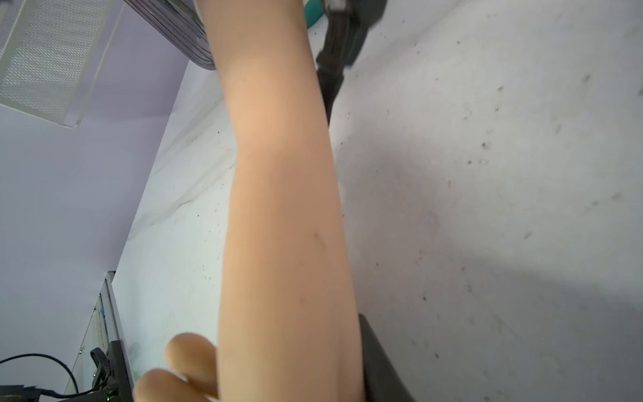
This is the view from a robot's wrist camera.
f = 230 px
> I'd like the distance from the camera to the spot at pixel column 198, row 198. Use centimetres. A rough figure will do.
27 cm
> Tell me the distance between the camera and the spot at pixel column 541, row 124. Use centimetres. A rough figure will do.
9 cm
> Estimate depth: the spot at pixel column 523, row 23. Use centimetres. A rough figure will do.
10 cm
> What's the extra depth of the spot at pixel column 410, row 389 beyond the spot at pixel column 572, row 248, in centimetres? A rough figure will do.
2 cm
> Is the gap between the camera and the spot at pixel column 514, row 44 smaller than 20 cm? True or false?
true
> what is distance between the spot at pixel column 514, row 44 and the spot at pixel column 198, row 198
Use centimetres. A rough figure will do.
29 cm
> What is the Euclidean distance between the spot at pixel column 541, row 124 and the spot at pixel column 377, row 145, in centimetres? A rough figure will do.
7 cm
